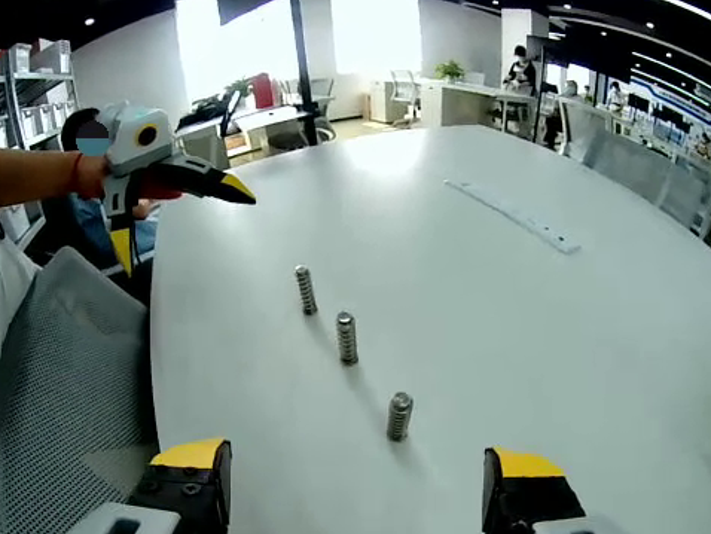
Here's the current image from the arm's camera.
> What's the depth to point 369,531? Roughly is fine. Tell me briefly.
Around 16 cm.
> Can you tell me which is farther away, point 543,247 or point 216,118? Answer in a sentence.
Point 216,118, it's more distant.
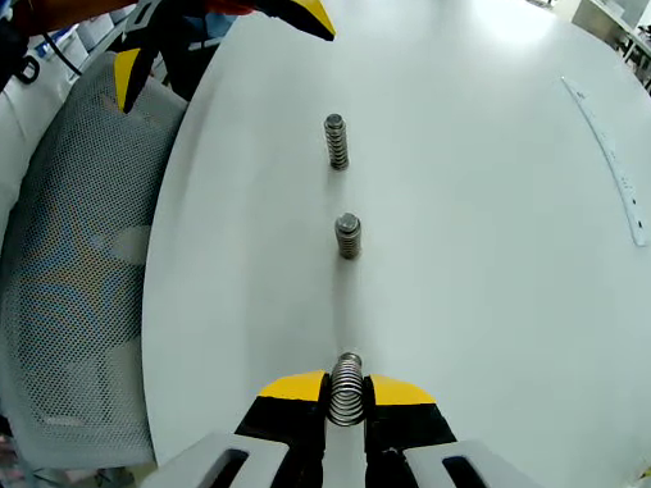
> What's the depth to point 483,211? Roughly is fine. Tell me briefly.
Around 21 cm.
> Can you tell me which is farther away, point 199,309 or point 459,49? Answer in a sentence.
Point 459,49, it's more distant.
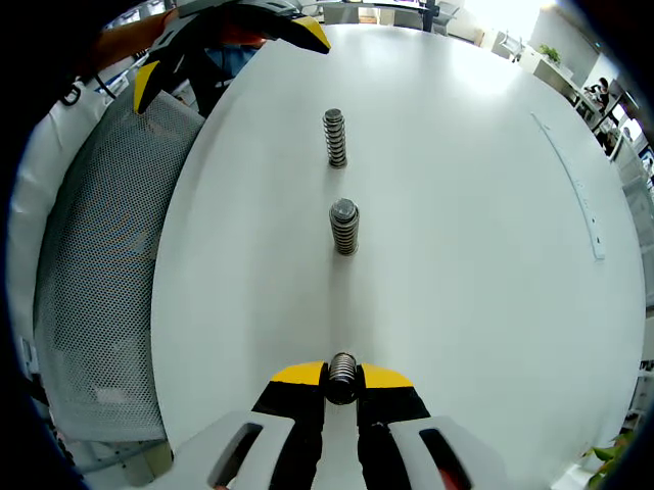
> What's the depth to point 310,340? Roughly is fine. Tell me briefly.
Around 15 cm.
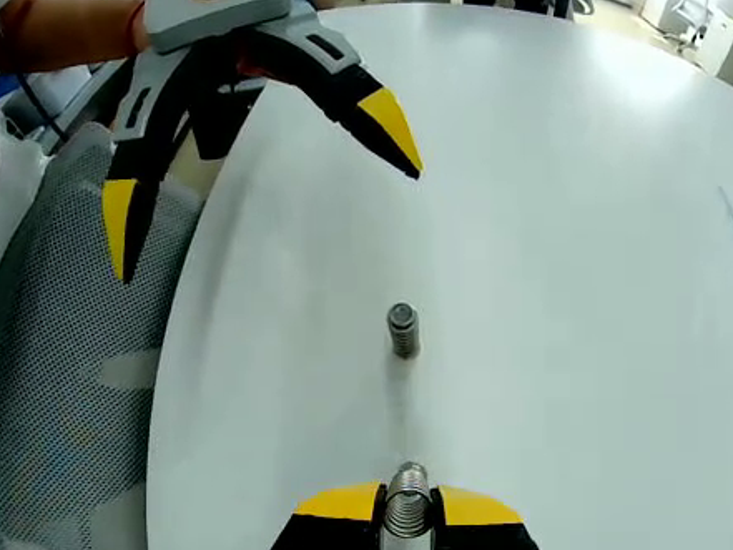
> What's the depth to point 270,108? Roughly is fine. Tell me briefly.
Around 37 cm.
